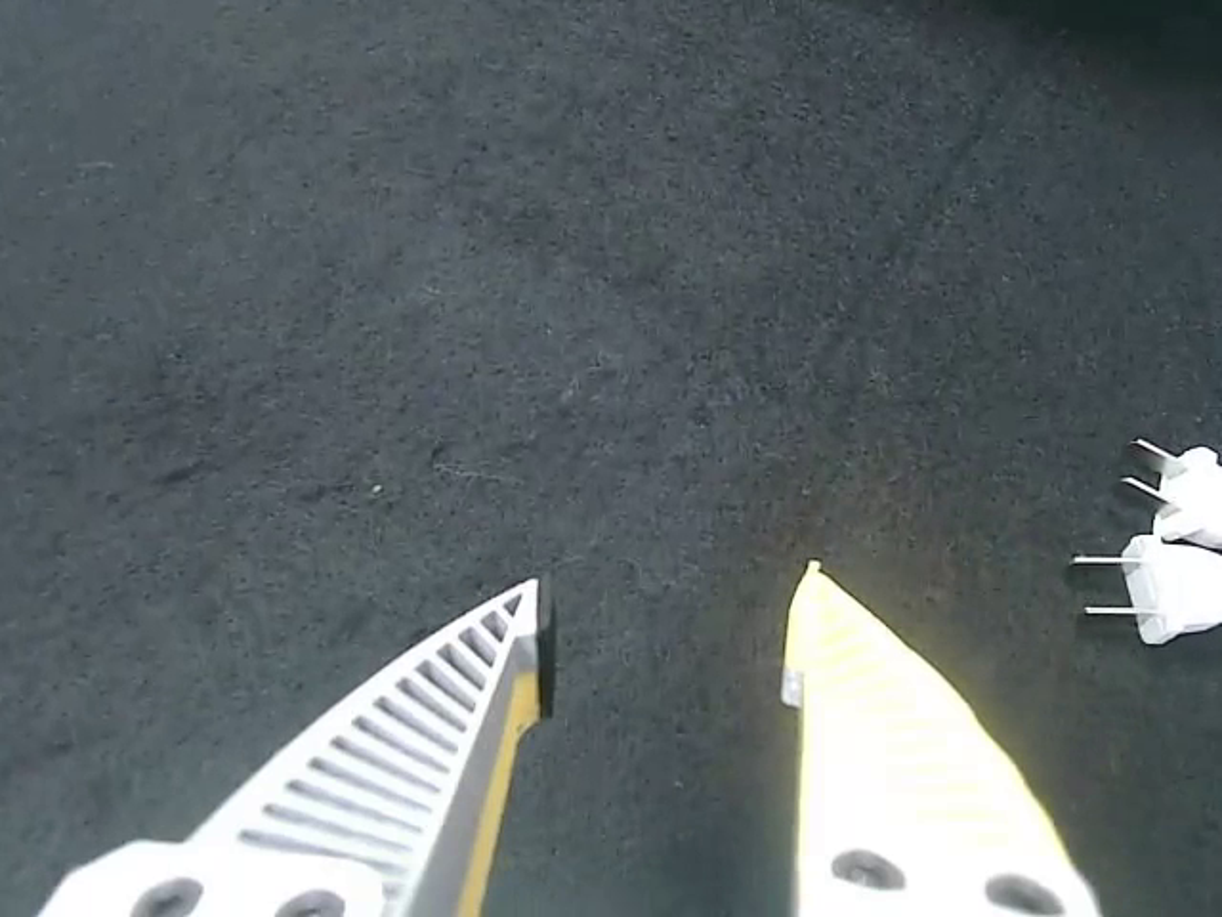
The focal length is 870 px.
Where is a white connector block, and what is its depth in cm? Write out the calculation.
Position in the image: (1173, 581)
Edges: (1148, 535), (1148, 642)
Apparent span = 642 - 535 = 107 px
True span ≈ 2.4 cm
Depth = focal length * true span / apparent span = 870 * 2.4 / 107 = 19.5 cm
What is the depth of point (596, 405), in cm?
21.8
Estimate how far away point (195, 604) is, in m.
0.189
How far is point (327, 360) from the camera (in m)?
0.217
